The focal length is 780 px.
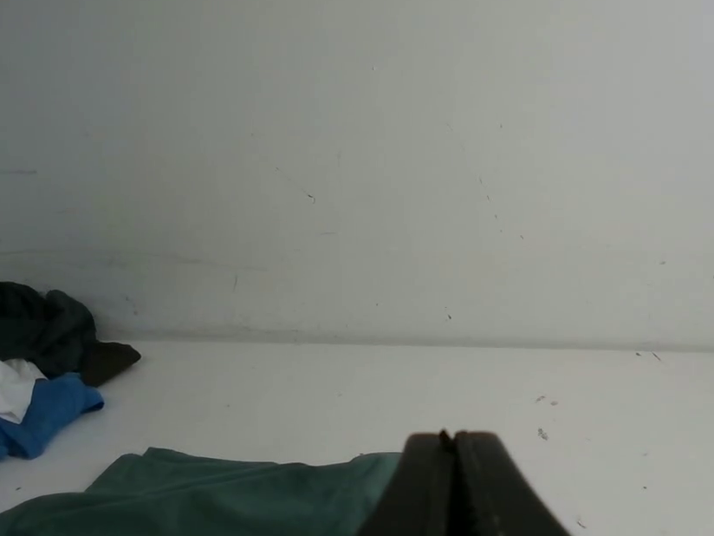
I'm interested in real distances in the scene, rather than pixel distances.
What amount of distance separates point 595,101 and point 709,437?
34.0 centimetres

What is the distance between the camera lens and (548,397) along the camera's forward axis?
0.775 metres

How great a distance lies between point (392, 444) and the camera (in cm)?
71.4

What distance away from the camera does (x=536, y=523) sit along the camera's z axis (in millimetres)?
85

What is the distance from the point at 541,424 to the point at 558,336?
179 mm

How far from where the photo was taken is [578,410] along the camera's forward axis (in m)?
0.744

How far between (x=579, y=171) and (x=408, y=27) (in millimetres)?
226

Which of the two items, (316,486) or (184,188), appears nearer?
(316,486)

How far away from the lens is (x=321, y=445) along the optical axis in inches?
28.68

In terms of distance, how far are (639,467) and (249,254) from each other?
20.05 inches

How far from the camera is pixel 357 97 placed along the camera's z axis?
831mm

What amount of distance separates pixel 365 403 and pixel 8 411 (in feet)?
1.083

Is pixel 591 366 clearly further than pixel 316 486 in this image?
Yes

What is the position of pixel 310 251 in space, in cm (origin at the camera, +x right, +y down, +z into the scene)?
(-5.4, -1.9, 92.3)

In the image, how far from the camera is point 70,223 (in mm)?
984

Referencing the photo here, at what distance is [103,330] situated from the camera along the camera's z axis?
1.045 m

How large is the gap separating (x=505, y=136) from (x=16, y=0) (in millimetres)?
537

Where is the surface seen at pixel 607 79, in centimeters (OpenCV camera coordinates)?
(24.6, -18.5, 75.8)

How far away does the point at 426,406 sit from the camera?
2.565ft

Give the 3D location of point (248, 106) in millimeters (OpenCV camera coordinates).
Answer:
(-116, -174, 865)
